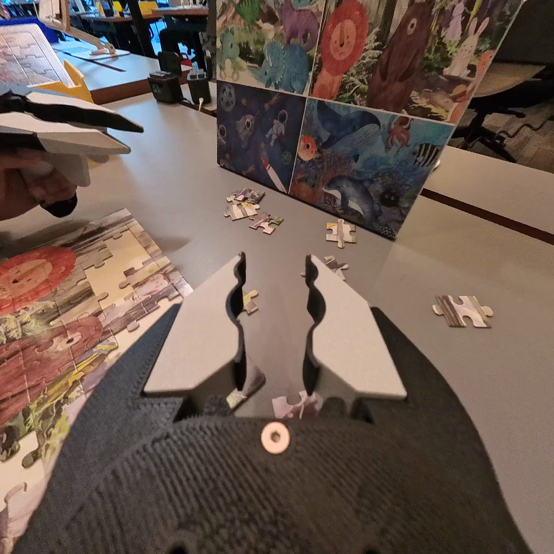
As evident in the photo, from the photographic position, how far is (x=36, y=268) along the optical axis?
0.253m

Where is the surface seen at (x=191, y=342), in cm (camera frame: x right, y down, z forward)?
(-2.8, 2.1, 7.7)

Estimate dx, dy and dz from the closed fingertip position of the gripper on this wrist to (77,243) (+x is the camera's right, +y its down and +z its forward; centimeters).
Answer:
(-23.8, -2.6, 12.4)

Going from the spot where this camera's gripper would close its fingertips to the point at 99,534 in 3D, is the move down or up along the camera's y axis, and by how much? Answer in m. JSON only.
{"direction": "down", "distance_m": 0.056}

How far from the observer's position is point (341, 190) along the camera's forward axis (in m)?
0.277

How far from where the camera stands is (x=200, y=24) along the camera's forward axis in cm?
206.0

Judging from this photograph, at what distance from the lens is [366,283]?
22.9cm

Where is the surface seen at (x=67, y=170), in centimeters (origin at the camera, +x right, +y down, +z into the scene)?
(-20.6, -10.5, 22.9)

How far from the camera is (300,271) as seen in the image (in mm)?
241

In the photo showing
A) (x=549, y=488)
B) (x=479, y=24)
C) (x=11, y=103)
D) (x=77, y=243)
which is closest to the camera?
(x=549, y=488)

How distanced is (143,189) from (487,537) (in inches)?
16.85

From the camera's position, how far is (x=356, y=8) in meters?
0.203

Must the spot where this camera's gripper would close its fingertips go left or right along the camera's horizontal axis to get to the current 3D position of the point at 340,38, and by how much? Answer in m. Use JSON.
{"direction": "right", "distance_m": 0.060}

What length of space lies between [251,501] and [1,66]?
77.6 cm

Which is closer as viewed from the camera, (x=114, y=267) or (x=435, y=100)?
(x=435, y=100)

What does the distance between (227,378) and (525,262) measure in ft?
1.053

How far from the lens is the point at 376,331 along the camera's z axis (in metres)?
0.081

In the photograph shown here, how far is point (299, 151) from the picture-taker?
0.951ft

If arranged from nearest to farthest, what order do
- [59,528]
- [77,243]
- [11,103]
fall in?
[59,528], [11,103], [77,243]

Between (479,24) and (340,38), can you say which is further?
(340,38)

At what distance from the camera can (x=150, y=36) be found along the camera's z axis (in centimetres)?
304.5

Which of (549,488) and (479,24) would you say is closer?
(549,488)

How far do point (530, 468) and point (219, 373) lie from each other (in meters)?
0.202

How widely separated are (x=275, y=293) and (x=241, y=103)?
10.58 inches

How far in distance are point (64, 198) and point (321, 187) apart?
303 mm

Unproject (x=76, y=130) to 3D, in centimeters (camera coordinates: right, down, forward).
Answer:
(-17.5, -12.8, 20.3)

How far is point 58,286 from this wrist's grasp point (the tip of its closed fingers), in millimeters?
239
